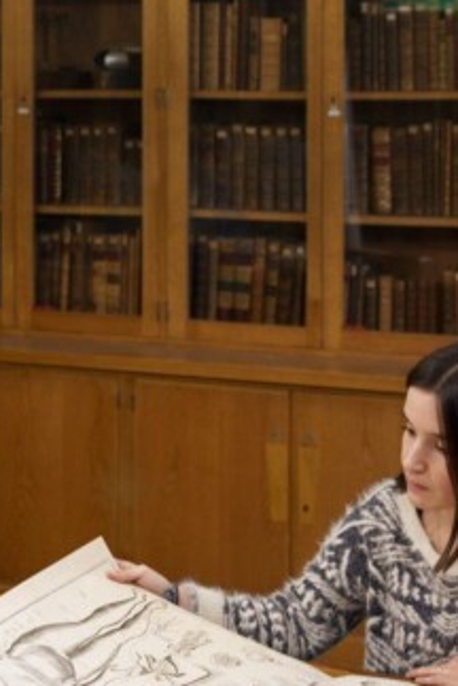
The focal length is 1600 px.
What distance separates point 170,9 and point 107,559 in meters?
2.47

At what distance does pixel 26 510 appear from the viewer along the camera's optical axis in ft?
14.8

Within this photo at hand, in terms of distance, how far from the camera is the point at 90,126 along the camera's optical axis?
4.48 metres

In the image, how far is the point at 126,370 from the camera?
14.1 feet

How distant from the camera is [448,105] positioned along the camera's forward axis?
13.5 ft

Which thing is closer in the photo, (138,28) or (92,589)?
(92,589)

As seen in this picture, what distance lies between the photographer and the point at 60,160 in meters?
4.52

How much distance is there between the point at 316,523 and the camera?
418 centimetres

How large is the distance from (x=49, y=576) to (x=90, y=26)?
8.67 ft

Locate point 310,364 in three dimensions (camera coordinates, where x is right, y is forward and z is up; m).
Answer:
(0.21, 4.20, -0.05)

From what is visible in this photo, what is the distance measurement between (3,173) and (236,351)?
2.84ft

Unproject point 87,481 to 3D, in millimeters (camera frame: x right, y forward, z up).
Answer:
(-385, 4415, -371)

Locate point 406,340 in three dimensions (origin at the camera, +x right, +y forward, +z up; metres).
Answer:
(0.46, 4.19, 0.01)

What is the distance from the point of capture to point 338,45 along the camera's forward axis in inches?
164

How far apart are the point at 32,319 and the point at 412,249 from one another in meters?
1.14

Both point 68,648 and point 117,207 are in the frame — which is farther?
point 117,207

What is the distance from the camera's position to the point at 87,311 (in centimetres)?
452

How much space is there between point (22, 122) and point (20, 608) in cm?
273

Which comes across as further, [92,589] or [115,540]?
[115,540]

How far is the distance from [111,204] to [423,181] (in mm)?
901

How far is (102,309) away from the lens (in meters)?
4.50
